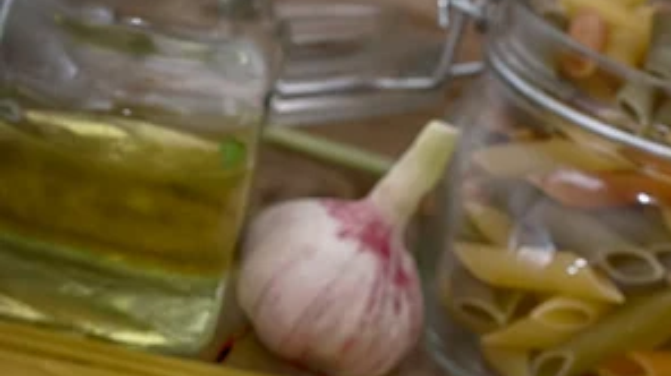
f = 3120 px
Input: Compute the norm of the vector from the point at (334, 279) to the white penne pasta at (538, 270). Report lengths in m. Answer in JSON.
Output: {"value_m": 0.048}
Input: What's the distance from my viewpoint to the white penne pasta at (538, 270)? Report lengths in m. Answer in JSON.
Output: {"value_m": 0.736}
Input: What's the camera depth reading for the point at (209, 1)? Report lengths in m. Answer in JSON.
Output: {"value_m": 0.718}
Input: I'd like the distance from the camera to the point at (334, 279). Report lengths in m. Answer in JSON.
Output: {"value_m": 0.736}
